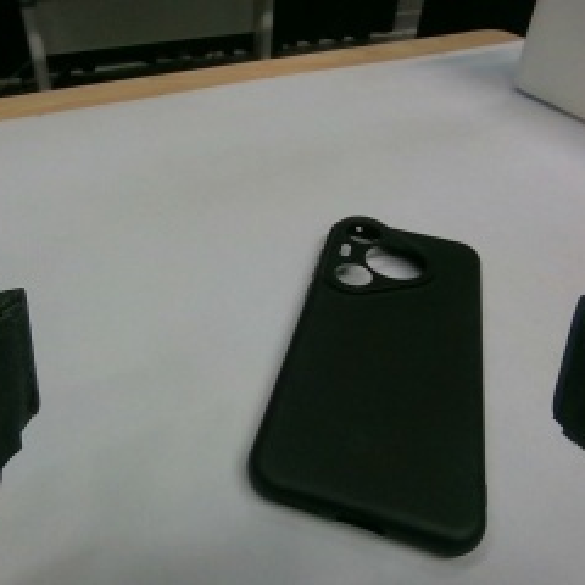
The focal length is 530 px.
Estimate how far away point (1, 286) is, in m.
0.24
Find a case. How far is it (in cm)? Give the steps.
Location: (379, 391)
Edges: (289, 347), (484, 409)
Span in the image = sqrt((484 - 289)**2 + (409 - 347)**2) = 205 px
Real span ~ 7.6 cm
Distance from the camera = focal length * real span / span in the image = 530 * 7.6 / 205 = 19.6 cm
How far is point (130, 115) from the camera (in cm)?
39.0
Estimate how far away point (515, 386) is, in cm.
21.5
